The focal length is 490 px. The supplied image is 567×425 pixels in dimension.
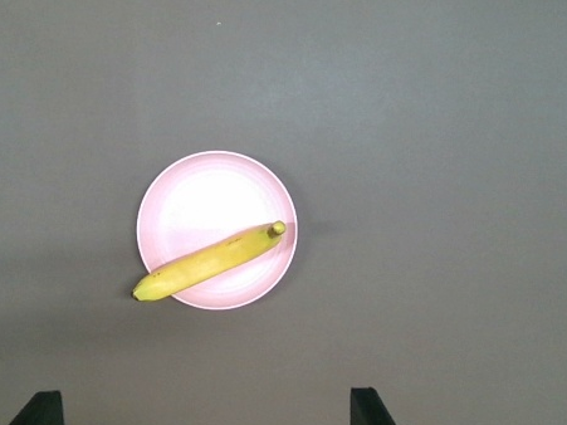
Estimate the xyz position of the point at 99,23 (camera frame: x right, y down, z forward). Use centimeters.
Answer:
(-22.0, -22.7, 56.7)

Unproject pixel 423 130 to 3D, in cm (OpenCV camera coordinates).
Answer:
(17.4, -10.3, 62.9)

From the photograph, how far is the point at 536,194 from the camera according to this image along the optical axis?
25.82 inches

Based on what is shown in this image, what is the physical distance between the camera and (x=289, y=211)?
1.976 feet

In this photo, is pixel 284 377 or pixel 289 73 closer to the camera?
pixel 289 73

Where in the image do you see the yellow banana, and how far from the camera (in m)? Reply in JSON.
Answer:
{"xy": [210, 263], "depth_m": 0.566}

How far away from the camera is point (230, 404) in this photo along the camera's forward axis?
0.636 metres

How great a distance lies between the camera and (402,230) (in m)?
0.639

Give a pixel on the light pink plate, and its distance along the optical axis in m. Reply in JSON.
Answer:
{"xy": [199, 200], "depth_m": 0.596}

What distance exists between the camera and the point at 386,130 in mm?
624

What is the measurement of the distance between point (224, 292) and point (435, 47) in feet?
1.317

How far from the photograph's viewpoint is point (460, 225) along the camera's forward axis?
25.52 inches

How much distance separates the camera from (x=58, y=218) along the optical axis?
0.585m

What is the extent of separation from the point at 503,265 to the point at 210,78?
44.8 centimetres

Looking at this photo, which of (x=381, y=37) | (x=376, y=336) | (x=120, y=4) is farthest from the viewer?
(x=376, y=336)

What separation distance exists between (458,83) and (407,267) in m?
0.239

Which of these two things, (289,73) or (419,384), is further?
(419,384)

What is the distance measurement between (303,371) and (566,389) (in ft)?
1.191

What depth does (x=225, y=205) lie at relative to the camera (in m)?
0.601
